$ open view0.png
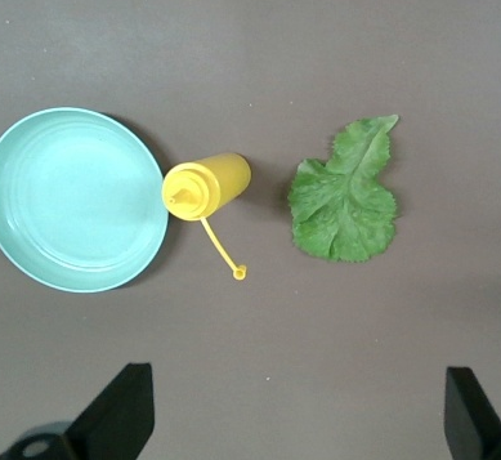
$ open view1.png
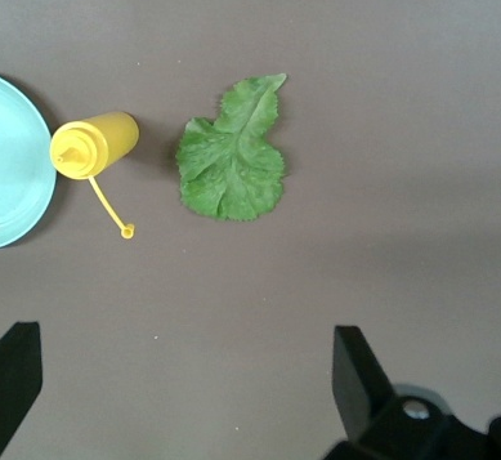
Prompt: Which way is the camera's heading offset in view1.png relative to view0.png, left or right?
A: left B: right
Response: B

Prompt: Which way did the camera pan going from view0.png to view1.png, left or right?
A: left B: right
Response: B

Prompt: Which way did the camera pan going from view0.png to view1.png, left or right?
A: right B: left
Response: A

